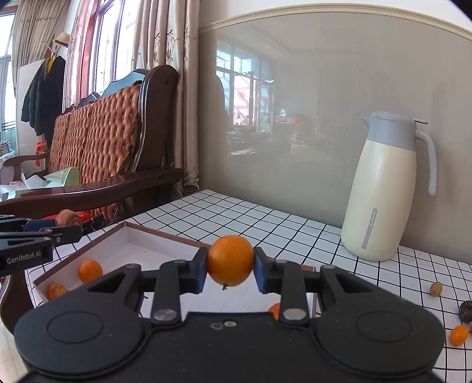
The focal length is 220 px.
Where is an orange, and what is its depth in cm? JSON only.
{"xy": [229, 261], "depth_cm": 12.4}
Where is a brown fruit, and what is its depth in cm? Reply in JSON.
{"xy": [68, 217], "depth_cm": 19.5}
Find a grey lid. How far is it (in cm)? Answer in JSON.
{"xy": [392, 116], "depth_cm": 28.0}
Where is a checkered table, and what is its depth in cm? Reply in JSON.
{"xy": [265, 217], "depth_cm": 53.0}
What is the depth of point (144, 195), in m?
0.622
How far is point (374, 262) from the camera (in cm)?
34.8
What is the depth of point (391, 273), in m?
0.313
